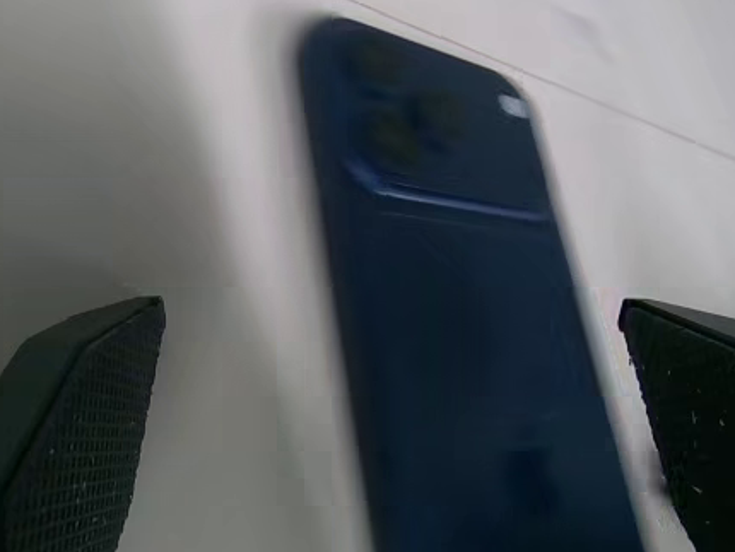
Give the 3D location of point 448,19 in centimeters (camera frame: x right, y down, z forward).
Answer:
(2.3, -7.3, 19.1)

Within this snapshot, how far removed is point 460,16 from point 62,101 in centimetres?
12.4

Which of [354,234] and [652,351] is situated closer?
[652,351]

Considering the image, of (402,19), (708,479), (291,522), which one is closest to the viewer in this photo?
(708,479)

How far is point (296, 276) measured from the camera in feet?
0.43

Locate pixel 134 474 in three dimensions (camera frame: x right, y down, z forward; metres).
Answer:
(-0.031, 0.026, 0.088)

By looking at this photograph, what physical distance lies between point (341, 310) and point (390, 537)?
42 mm

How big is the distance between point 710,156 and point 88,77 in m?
0.25

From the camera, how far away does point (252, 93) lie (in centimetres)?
13.9

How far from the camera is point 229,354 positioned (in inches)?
4.52

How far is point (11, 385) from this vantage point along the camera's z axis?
0.07m

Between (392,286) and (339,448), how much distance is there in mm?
33

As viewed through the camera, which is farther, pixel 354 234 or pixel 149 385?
pixel 354 234

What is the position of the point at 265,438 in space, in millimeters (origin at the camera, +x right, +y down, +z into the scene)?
(-17, 28, 114)

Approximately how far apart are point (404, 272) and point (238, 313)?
0.04m

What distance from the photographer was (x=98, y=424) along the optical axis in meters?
0.07

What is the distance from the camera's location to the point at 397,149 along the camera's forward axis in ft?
0.49

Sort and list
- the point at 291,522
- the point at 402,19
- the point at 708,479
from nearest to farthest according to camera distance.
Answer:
the point at 708,479, the point at 291,522, the point at 402,19

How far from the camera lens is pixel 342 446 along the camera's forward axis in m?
0.12

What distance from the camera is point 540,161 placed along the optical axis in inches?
7.49

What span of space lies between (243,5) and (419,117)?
47mm

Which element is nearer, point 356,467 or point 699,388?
point 699,388

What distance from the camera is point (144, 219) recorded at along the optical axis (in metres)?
0.11
